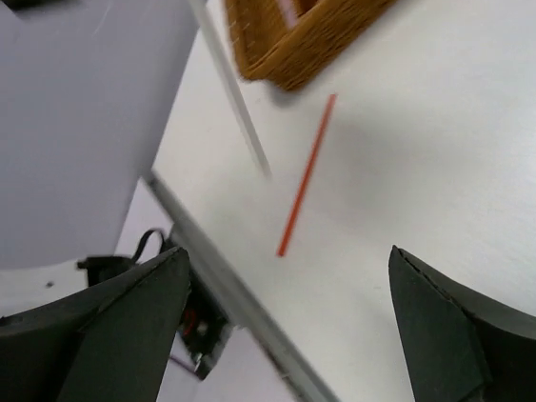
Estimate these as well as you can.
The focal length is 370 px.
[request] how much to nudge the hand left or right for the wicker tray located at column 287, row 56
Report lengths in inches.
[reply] left by 0.6
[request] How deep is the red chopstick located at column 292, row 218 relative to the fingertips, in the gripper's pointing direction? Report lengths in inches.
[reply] 7.1
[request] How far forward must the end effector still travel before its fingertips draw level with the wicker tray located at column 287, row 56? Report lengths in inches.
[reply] 11.2
